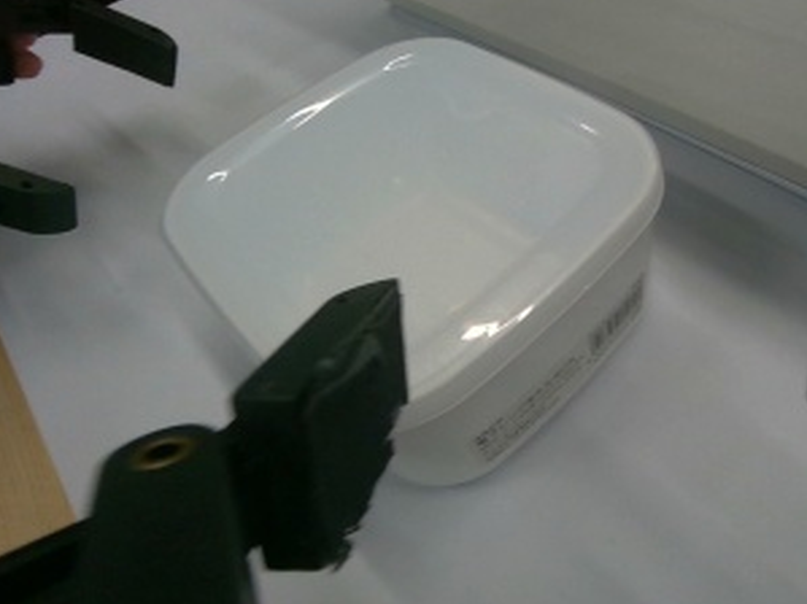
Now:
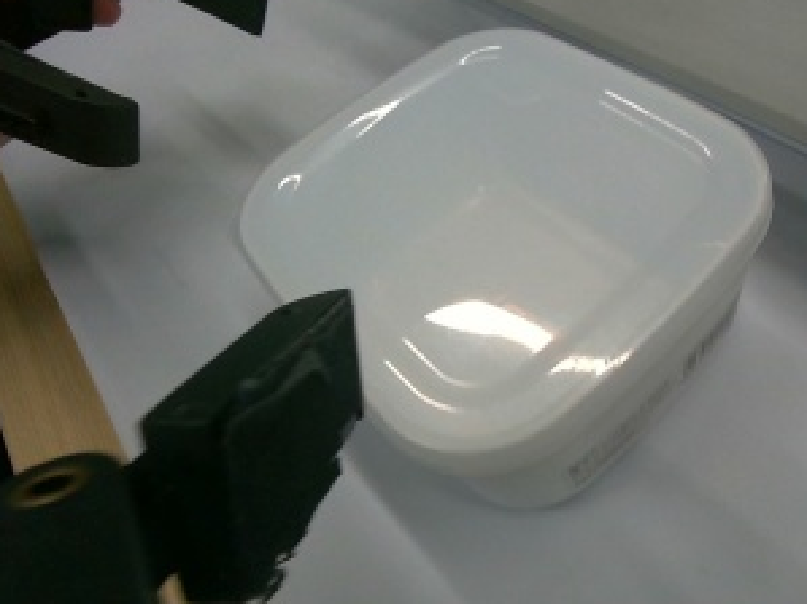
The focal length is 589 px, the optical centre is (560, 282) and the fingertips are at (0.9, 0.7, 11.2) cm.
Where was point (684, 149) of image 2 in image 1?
[581, 139]
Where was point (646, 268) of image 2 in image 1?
[542, 244]
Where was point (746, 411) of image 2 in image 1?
[657, 390]
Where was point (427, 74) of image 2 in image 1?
[355, 78]
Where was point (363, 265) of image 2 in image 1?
[295, 264]
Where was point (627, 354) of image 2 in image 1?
[517, 319]
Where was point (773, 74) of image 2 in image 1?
[686, 82]
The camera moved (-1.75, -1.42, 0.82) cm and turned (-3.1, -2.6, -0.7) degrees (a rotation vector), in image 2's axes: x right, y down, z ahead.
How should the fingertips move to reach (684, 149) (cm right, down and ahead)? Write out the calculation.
Match in image 1: (581, 139)
Lens distortion: small
Without the rotation = (581, 139) rotated by (3.1, 2.6, 0.7) degrees = (610, 105)
Shift in x = 610 - 684 = -74 px
Pixels from centre = 610 - 560 = 50 px
Depth = (focal length * move right - pixels from centre * move ahead) / shift = (589 * (-1.75) - 50 * 0.82) / (-74) = (-1030.75 - 41) / (-74) = -1071.75 / (-74) = 14.5 cm
Right of the camera = (x - centre x) * depth / focal length = (684 - 560) * 14.5 / 589 = 3.1 cm
Down from the camera = (y - centre y) * depth / focal length = (149 - 282) * 14.5 / 589 = -3.3 cm
Offset = (right, down, depth) - fingertips = (3.1, -3.3, 14.5) - (0.9, 0.7, 11.2) = (2.2, -4.0, 3.3) cm
Would closing now pinch that exact spot? no
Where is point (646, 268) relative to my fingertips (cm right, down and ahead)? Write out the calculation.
Match in image 1: (542, 244)
Lens distortion: small
Without the rotation = (542, 244) rotated by (3.1, 2.6, 0.7) degrees = (569, 212)
Shift in x = 569 - 646 = -77 px
Pixels from centre = 569 - 560 = 9 px
Depth = (focal length * move right - pixels from centre * move ahead) / shift = (589 * (-1.75) - 9 * 0.82) / (-77) = (-1030.75 - 7.38) / (-77) = -1038.13 / (-77) = 13.5 cm
Right of the camera = (x - centre x) * depth / focal length = (646 - 560) * 13.5 / 589 = 2.0 cm
Down from the camera = (y - centre y) * depth / focal length = (268 - 282) * 13.5 / 589 = -0.3 cm
Offset = (right, down, depth) - fingertips = (2.0, -0.3, 13.5) - (0.9, 0.7, 11.2) = (1.1, -1.0, 2.3) cm
Would closing now pinch that exact spot? no
